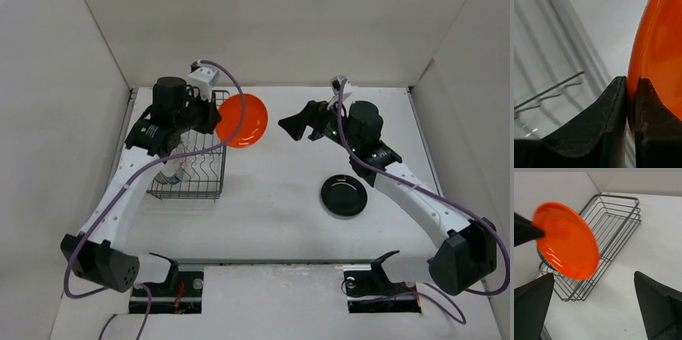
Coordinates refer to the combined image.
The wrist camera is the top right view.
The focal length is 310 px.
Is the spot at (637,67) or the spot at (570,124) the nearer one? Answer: spot at (570,124)
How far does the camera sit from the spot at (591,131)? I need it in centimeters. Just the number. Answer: 8.6
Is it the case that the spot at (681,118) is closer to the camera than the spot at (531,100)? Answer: Yes.
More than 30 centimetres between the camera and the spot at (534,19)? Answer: Yes.
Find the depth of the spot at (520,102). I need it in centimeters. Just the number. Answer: 44.4
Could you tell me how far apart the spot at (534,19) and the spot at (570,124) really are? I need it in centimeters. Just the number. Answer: 38.6
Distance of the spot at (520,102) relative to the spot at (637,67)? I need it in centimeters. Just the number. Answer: 34.6
